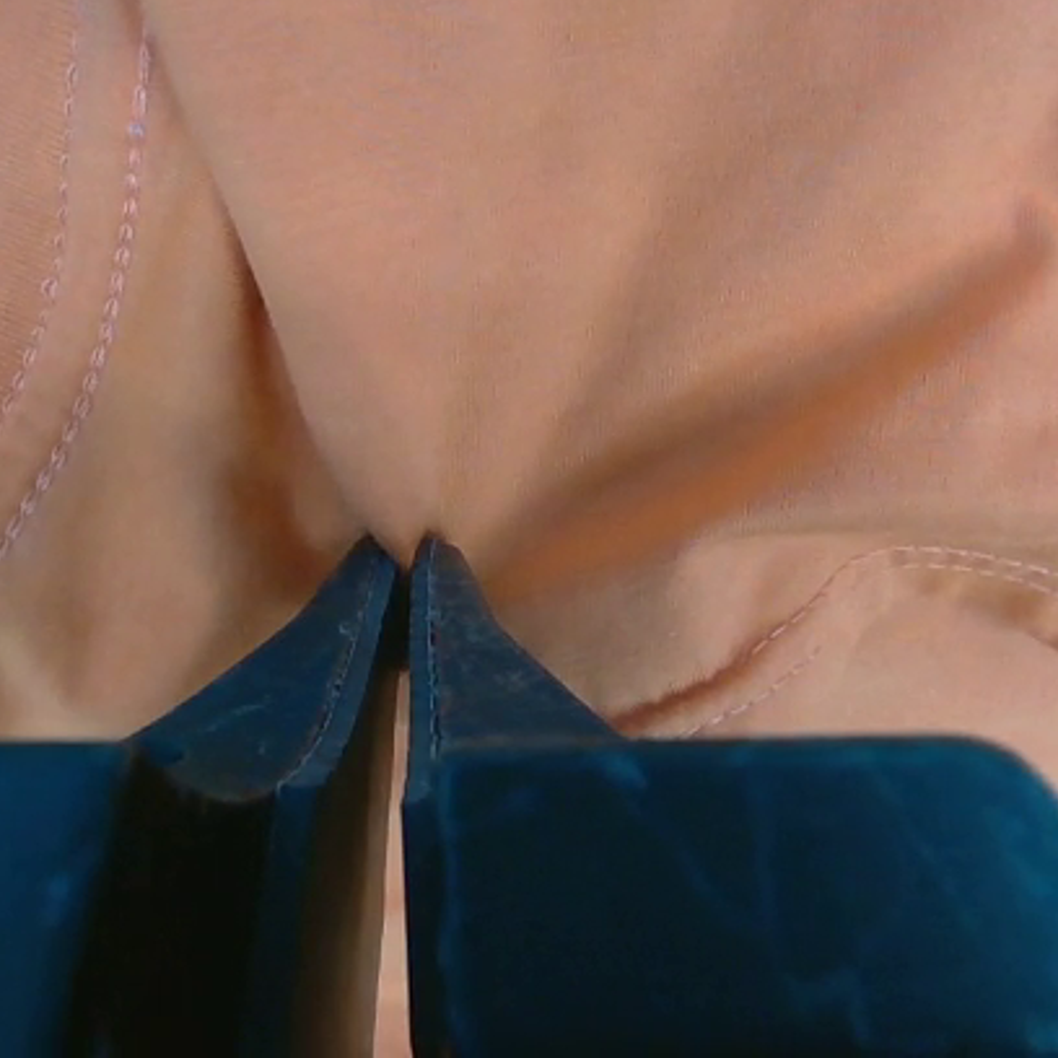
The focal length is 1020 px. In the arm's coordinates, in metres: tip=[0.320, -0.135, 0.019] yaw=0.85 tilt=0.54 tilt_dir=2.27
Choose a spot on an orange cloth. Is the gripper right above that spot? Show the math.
Orange cloth: at (727, 216)
Going straight down, the gripper lands at: (407, 551)
Error right in the image ≈ 0.044 m
Error up in the image ≈ 0.049 m
Image right, in the arm's axes = (cos(yaw), sin(yaw)) = (cos(0.85), sin(0.85)) = (0.660, 0.751)
Image up, in the arm's axes = (-sin(yaw), cos(yaw)) = (-0.751, 0.660)
Move = error right * image right + error up * image up = 0.044 * (0.660, 0.751) + 0.049 * (-0.751, 0.660) = (-0.008, 0.065) m
New position = tip + move = (0.320, -0.135) + (-0.008, 0.065) = (0.312, -0.070) m
Length of the move = sqrt((-0.008)^2 + 0.065^2) = 0.065 m
Lined up (within 0.02 m)? 0.065 >= 0.02, so no
